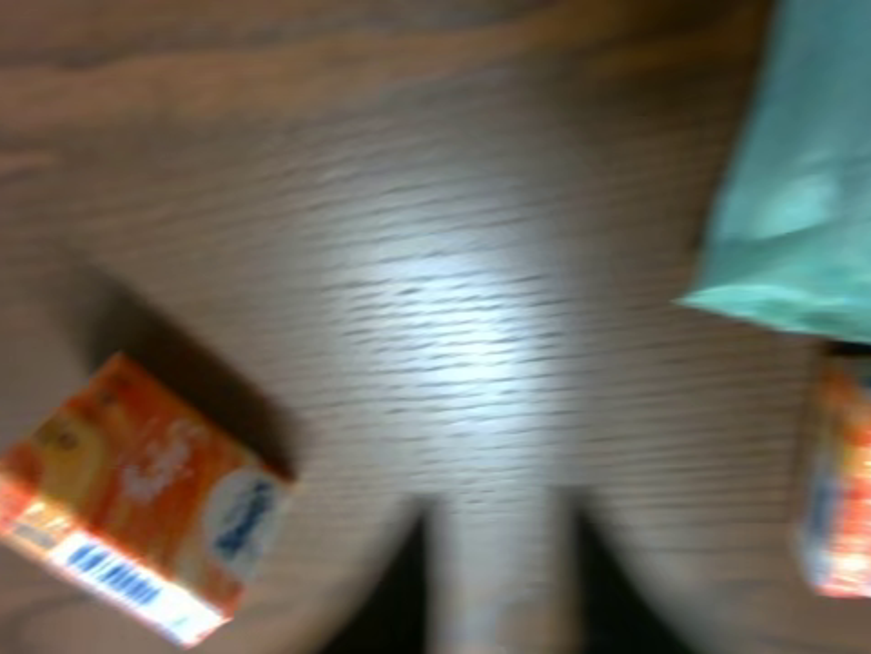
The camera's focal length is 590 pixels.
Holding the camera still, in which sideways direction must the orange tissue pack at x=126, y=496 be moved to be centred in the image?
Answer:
right
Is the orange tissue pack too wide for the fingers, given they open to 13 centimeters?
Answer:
no
